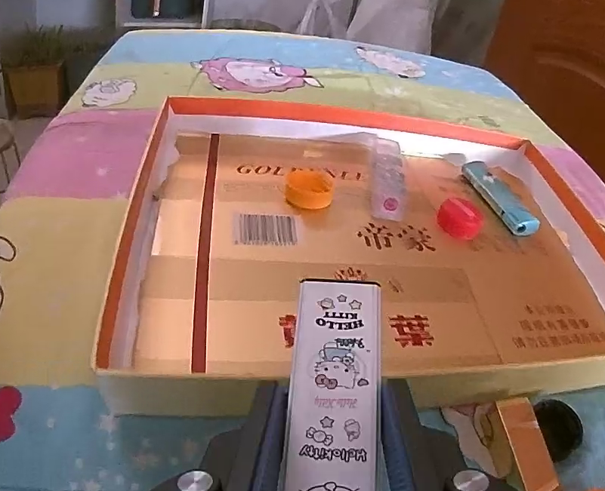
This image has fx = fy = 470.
Quick one: the surface at (x=488, y=32) nearer the lens than the red cap at pixel (x=460, y=216)? Return a boolean. -> False
Would the blue lighter at pixel (x=498, y=197) be more than 17 inches from the camera in this shot? Return a boolean. -> False
The gold box at pixel (x=529, y=444) is how far from the camera? (Unit: inches) -> 6.5 inches.
Which is further into the scene, the black cap at pixel (x=560, y=421) or the orange cap at pixel (x=309, y=189)? -> The orange cap.
So which is further, the long silver Hello Kitty case at pixel (x=332, y=410) or the surface at (x=275, y=156)? -> The surface at (x=275, y=156).
What distance is the surface at (x=113, y=357) from the camera at? (Unit: inches) -> 6.6 inches.
